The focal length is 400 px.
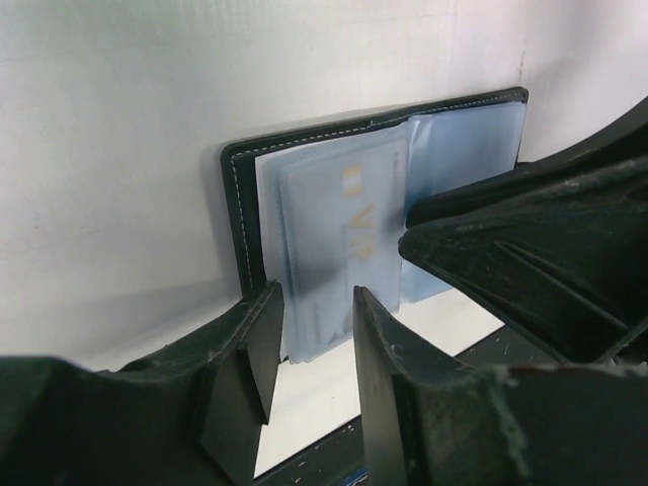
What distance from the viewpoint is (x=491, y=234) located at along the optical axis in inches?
5.57

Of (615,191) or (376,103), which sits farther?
(376,103)

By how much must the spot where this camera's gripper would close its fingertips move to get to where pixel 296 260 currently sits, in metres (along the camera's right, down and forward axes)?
(-0.006, -0.011, 0.016)

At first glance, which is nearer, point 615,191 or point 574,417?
point 574,417

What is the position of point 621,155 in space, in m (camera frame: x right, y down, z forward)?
(0.094, -0.030, 0.122)

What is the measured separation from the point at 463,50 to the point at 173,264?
0.480ft

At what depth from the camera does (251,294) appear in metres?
0.127

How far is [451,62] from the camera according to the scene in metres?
0.165

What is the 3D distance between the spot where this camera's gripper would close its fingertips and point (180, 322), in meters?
0.053

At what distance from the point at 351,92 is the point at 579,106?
165 millimetres

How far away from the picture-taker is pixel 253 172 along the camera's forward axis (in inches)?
5.52

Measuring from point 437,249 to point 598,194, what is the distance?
5.6 centimetres

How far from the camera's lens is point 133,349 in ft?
0.497

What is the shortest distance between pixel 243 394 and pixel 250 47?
10.2 centimetres

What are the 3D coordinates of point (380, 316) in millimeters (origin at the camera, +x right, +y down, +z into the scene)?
(16, 18, 106)

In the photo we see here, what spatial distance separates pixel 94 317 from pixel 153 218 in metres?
0.042

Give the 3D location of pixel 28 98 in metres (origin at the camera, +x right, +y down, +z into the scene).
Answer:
(-0.076, -0.039, 0.102)

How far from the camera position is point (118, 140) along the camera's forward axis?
11.7 cm

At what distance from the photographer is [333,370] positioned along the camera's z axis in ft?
0.722

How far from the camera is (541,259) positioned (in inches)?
5.37

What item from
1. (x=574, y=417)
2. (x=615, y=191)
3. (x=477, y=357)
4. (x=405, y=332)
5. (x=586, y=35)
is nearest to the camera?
(x=574, y=417)

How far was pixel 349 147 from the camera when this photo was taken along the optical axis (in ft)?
0.512

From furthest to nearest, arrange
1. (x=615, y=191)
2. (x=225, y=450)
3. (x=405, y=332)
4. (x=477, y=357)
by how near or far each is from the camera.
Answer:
(x=477, y=357)
(x=615, y=191)
(x=405, y=332)
(x=225, y=450)

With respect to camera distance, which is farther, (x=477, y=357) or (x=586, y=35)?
(x=477, y=357)

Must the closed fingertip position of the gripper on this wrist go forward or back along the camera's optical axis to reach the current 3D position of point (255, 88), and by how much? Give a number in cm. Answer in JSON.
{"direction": "back", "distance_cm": 2.0}

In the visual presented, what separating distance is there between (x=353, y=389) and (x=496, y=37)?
19.8cm

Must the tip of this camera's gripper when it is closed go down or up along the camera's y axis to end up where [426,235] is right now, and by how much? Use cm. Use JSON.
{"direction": "up", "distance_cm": 2.1}
